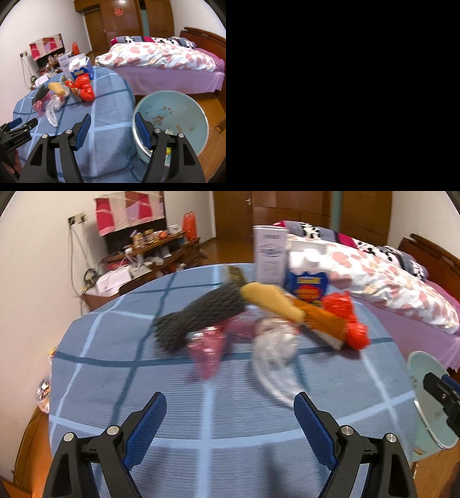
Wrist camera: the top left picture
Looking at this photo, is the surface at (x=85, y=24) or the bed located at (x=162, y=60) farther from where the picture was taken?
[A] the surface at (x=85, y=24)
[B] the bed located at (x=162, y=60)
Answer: A
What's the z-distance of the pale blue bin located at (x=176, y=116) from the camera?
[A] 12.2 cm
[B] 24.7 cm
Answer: B
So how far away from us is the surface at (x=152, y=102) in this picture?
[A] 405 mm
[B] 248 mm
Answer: B
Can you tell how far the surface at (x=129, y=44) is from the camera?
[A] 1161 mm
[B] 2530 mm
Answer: A
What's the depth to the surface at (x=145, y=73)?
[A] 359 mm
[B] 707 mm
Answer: B
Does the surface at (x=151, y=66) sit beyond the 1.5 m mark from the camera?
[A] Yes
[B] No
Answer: B
